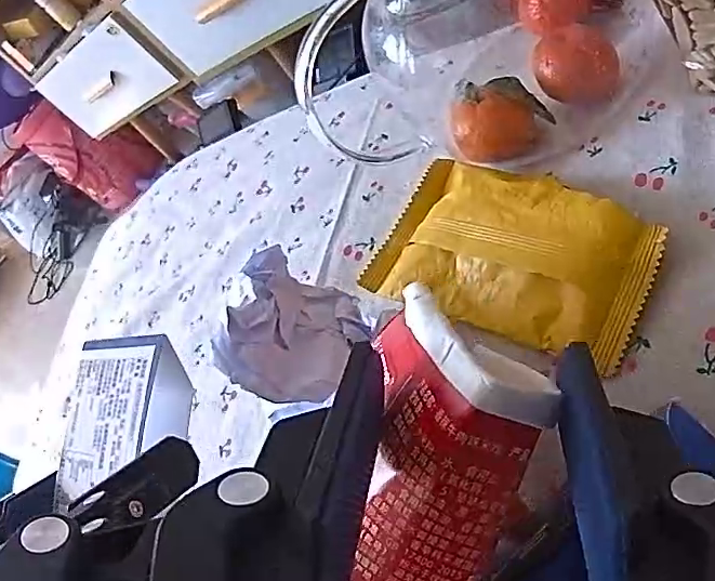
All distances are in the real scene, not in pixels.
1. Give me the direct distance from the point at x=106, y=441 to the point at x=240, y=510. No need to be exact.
7 in
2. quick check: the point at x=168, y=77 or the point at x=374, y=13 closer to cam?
the point at x=374, y=13
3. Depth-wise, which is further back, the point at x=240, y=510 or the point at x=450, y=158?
the point at x=450, y=158
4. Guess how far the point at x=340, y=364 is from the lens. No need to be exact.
10 in
